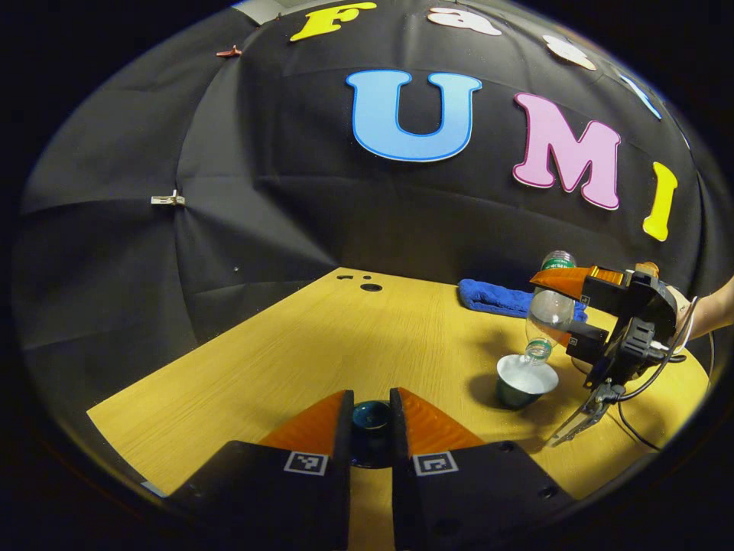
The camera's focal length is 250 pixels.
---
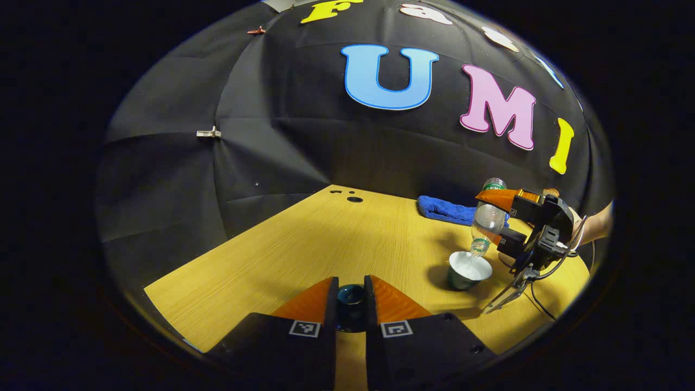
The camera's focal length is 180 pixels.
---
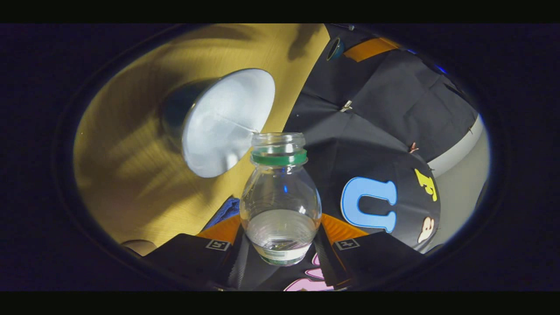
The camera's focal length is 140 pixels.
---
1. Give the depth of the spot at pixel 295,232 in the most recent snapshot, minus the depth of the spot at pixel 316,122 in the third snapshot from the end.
-0.450 meters
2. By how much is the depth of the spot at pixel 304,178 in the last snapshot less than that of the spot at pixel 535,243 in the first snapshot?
0.452 meters
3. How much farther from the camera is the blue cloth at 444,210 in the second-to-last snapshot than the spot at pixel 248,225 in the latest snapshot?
0.436 meters
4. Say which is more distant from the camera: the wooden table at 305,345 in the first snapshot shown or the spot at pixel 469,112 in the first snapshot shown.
the spot at pixel 469,112 in the first snapshot shown
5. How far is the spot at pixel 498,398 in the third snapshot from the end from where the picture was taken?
0.238 meters
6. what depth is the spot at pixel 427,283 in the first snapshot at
0.711 meters
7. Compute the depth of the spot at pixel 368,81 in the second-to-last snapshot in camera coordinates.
0.455 meters
